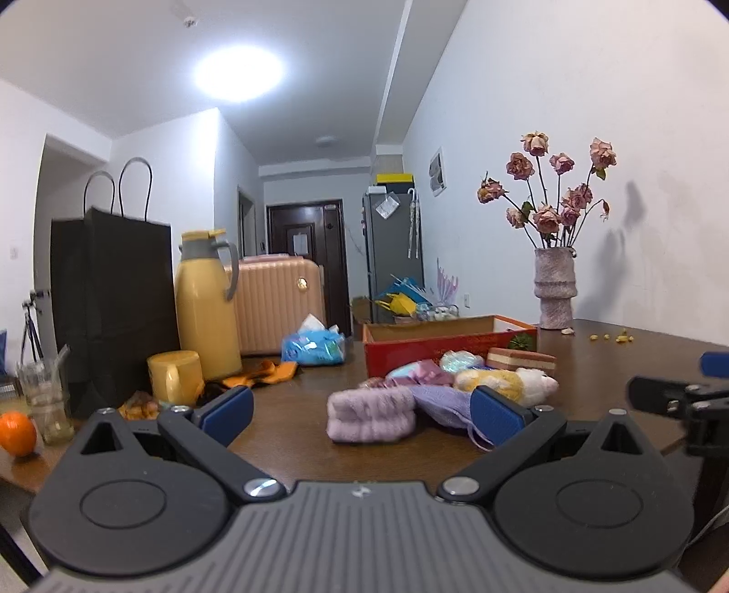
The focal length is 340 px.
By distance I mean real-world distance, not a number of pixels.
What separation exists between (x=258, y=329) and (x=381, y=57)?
2562mm

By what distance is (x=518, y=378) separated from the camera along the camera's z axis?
1.236 ft

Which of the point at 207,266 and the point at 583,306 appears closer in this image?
the point at 207,266

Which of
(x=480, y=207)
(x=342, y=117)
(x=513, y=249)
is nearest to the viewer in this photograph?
(x=513, y=249)

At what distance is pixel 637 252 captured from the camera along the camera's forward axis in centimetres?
73.6

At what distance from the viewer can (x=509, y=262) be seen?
1.613 metres

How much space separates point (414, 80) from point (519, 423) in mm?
3053

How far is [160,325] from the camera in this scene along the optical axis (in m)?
0.560

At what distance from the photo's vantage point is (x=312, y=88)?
2704 mm

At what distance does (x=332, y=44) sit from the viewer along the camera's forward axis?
202.6 cm

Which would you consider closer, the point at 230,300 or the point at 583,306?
the point at 230,300

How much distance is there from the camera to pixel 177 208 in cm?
280.3

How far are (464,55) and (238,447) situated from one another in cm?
228.9

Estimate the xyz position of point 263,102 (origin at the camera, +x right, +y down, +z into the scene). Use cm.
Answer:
(-98.8, -199.1, 283.4)

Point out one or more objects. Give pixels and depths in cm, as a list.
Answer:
- fuzzy lilac towel (372, 411): 36.3 cm

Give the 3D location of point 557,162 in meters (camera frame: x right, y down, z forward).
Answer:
(0.495, -0.360, 0.709)

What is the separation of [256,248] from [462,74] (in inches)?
142.43

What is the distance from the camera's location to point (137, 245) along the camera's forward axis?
1.626 feet
